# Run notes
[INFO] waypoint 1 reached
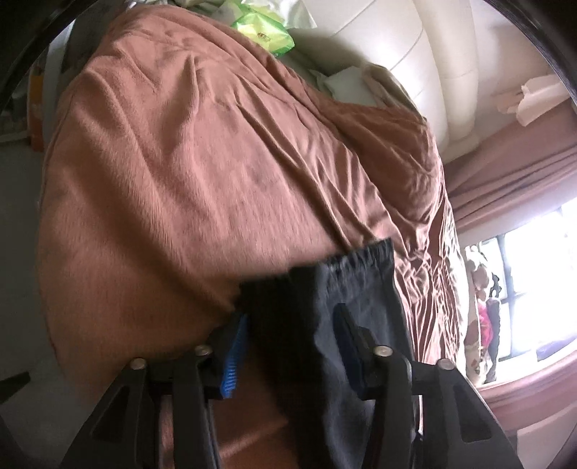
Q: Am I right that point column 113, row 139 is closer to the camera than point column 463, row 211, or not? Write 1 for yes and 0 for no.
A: 1
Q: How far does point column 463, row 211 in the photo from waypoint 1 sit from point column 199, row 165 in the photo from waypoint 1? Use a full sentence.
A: The distance of point column 199, row 165 in the photo from waypoint 1 from point column 463, row 211 in the photo from waypoint 1 is about 163.7 centimetres.
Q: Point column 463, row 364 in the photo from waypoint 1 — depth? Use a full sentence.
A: The distance between the lens and point column 463, row 364 in the photo from waypoint 1 is 99.5 centimetres.
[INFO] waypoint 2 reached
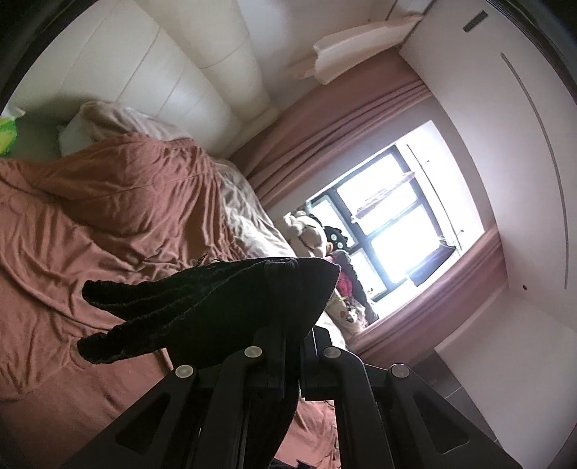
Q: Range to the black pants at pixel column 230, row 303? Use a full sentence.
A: The black pants at pixel column 230, row 303 sit 10.3 centimetres from the camera.
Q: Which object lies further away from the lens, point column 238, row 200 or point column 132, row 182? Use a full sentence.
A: Checking point column 238, row 200 against point column 132, row 182, the farther from the camera turns out to be point column 238, row 200.
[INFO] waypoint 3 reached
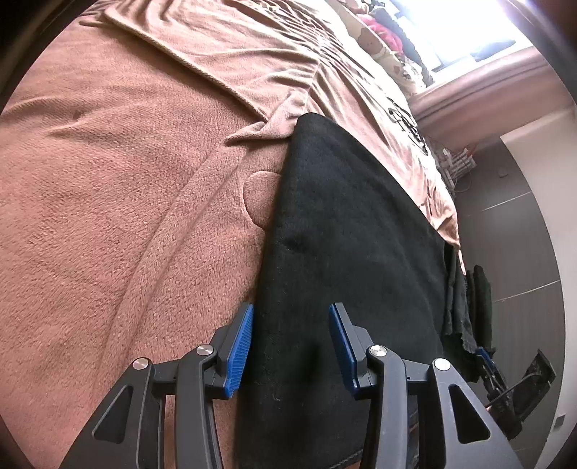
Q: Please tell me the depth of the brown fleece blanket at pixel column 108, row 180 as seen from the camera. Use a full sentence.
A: From the look of it, the brown fleece blanket at pixel column 108, row 180 is 8.3 centimetres from the camera.
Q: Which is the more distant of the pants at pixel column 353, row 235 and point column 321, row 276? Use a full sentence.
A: Between point column 321, row 276 and the pants at pixel column 353, row 235, the one that lies farther from the camera is the pants at pixel column 353, row 235.
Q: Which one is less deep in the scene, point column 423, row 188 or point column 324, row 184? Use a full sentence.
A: Of point column 423, row 188 and point column 324, row 184, nearest the camera position is point column 324, row 184.
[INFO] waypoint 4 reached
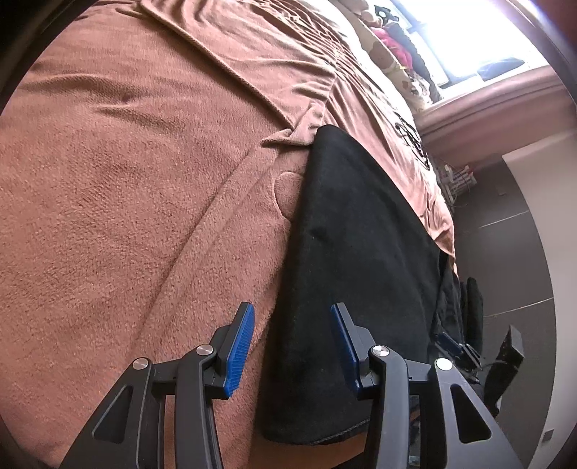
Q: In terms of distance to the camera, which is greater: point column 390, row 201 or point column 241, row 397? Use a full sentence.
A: Ranking point column 390, row 201 and point column 241, row 397 by depth, the farther comes out as point column 390, row 201.
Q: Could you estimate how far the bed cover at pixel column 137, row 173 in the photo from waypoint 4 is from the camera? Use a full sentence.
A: The bed cover at pixel column 137, row 173 in the photo from waypoint 4 appears at a camera distance of 9.6 centimetres.
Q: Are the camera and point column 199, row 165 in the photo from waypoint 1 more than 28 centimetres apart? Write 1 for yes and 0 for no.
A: 0
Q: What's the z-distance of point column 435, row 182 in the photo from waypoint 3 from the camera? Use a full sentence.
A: The estimated depth of point column 435, row 182 in the photo from waypoint 3 from the camera is 51.8 centimetres.
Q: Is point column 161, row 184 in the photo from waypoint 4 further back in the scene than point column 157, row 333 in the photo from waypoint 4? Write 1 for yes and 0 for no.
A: 1
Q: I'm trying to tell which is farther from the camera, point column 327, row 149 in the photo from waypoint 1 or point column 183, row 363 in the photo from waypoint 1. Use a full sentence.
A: From the camera's viewpoint, the farther of point column 327, row 149 in the photo from waypoint 1 and point column 183, row 363 in the photo from waypoint 1 is point column 327, row 149 in the photo from waypoint 1.
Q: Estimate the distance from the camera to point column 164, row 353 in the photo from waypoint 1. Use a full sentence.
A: Point column 164, row 353 in the photo from waypoint 1 lies at roughly 7.2 centimetres from the camera.
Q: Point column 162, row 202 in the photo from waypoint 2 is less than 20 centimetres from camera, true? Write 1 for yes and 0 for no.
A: 0
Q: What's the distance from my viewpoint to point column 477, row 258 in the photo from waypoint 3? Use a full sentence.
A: Point column 477, row 258 in the photo from waypoint 3 is at a depth of 117.5 centimetres.
